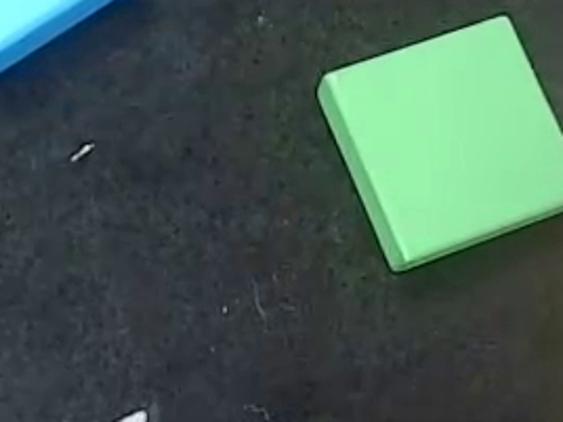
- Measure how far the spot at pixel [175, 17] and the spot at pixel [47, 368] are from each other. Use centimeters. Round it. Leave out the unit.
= 7
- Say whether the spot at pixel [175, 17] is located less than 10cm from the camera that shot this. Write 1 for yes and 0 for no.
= 0
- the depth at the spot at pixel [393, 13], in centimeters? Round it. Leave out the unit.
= 18
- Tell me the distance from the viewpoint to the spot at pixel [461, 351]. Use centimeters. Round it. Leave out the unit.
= 16
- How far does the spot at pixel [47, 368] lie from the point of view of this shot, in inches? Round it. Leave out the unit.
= 6
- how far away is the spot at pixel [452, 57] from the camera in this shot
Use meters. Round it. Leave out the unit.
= 0.17
